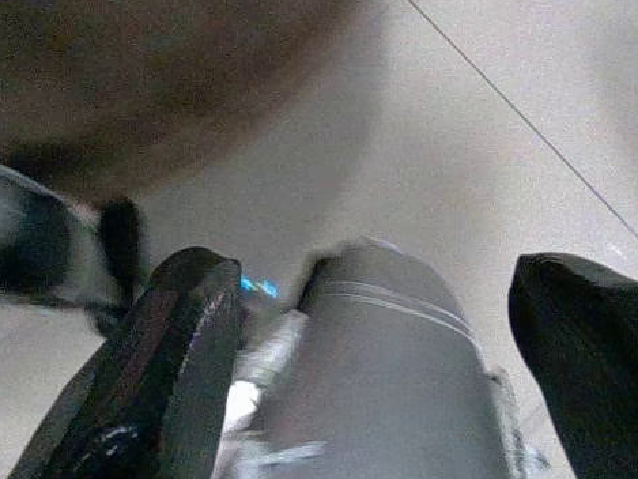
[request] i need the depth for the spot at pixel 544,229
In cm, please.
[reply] roughly 75.1 cm
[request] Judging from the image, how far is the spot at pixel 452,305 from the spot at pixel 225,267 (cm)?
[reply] roughly 16.5 cm
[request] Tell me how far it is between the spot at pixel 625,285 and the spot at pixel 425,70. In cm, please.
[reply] roughly 74.8 cm
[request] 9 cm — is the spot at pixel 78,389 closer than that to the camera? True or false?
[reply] true
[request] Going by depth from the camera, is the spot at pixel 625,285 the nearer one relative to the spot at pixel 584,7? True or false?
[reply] true
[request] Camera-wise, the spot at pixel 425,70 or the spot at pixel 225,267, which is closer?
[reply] the spot at pixel 225,267
